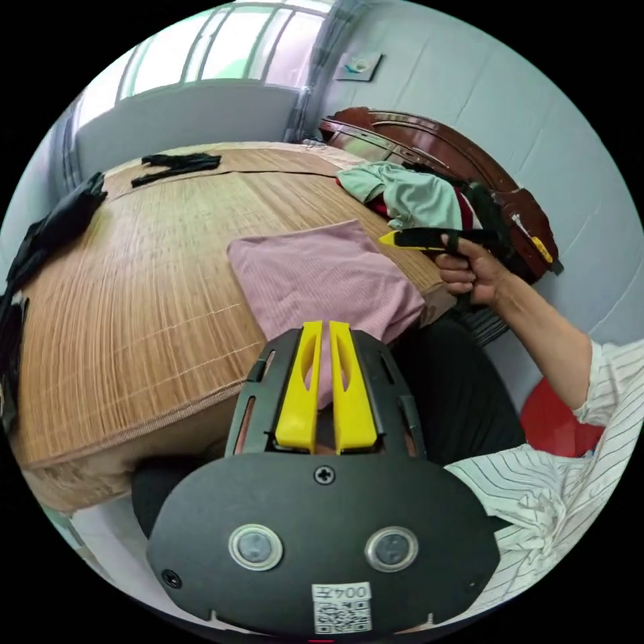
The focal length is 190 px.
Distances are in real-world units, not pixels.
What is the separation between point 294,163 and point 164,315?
1.097 m

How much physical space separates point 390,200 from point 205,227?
1.934ft

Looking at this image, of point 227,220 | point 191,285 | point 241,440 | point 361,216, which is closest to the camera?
point 241,440

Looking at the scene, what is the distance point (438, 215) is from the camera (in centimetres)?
52.6

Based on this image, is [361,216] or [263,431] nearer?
[263,431]

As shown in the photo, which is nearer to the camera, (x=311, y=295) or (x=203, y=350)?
(x=203, y=350)

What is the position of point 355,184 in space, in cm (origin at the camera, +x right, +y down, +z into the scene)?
(13.7, -61.6, 67.0)

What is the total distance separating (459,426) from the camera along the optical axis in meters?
0.238

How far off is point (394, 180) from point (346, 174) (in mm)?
288

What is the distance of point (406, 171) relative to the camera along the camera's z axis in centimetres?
61.9

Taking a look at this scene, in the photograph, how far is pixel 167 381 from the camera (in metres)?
0.184

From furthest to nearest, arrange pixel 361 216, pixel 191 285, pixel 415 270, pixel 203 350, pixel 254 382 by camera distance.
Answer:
pixel 361 216
pixel 415 270
pixel 191 285
pixel 203 350
pixel 254 382

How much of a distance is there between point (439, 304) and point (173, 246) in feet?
2.546

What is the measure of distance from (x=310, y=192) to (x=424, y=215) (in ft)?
1.386

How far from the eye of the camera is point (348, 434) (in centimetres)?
6.4

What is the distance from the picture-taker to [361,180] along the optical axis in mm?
653

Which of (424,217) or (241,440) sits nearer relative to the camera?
(241,440)

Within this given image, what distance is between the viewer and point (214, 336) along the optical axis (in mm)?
237

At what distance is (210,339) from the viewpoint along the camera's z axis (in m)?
0.232

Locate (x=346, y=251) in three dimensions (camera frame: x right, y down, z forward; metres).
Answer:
(0.047, -0.157, 0.363)

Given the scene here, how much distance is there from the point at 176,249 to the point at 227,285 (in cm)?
15.9

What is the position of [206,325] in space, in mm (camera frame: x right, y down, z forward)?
(-167, -5, 241)

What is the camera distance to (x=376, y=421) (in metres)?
0.067
